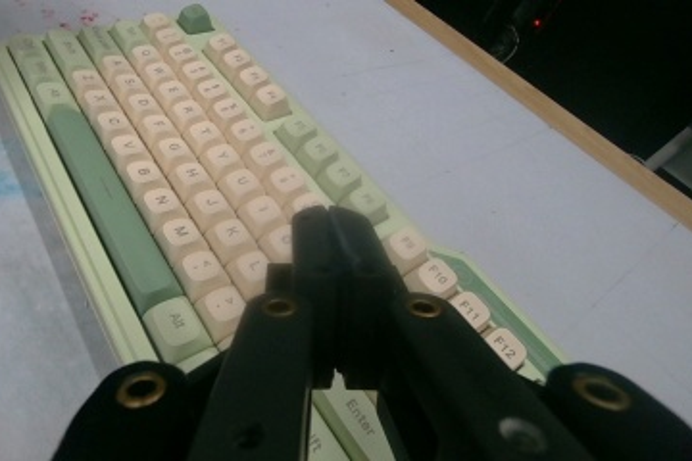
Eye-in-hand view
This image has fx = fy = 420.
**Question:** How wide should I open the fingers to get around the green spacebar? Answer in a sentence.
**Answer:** That'd be about 1.6 centimeters.

